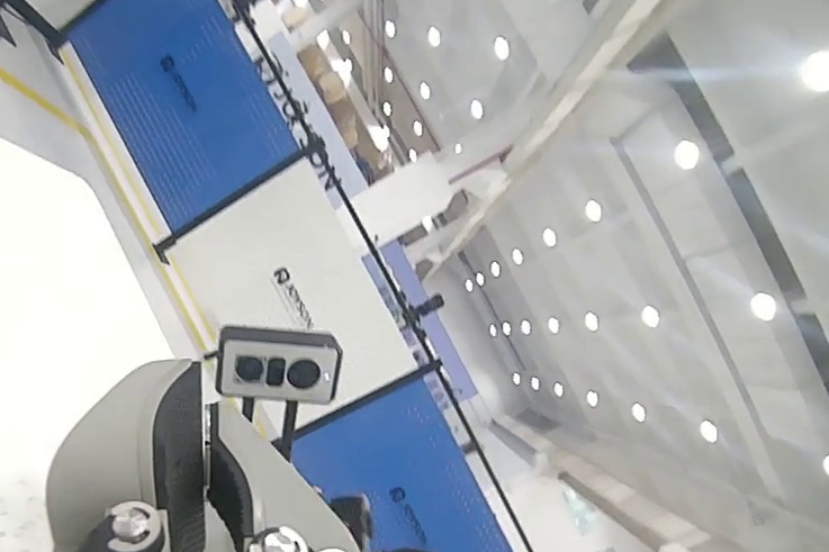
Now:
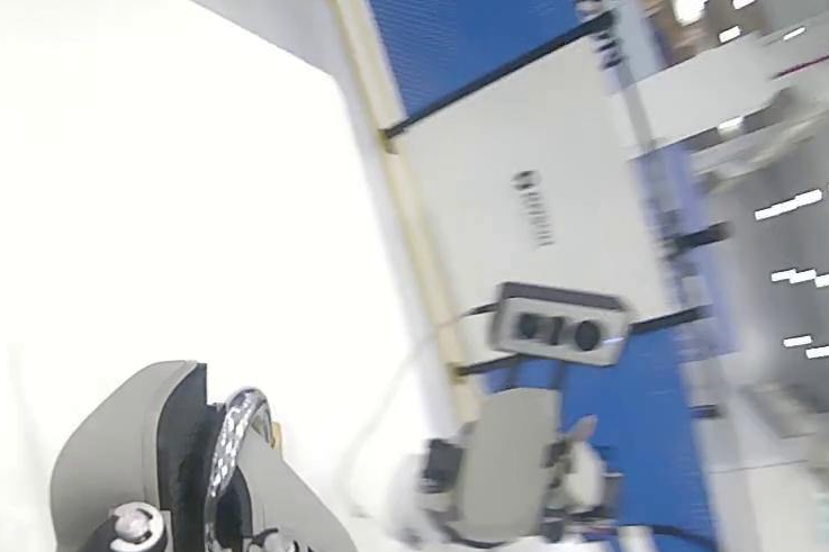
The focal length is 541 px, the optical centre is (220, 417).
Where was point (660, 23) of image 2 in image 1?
[361, 151]
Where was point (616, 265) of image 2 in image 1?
[368, 338]
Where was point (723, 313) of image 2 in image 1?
[460, 365]
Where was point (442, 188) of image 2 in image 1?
[216, 291]
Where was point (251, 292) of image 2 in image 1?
[18, 367]
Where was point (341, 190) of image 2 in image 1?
[107, 276]
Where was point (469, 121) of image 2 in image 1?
[227, 234]
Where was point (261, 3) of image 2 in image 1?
[22, 138]
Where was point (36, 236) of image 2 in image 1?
out of view
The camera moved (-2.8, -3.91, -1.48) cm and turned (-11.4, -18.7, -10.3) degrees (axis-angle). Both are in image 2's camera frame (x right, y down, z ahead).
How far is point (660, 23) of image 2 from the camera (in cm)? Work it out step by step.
In image 1: (361, 151)
Lens distortion: too large to triangulate
Depth ≈ 268.8 cm
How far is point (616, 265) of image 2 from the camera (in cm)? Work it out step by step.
In image 1: (368, 338)
Lens distortion: too large to triangulate
Depth ≈ 271.0 cm
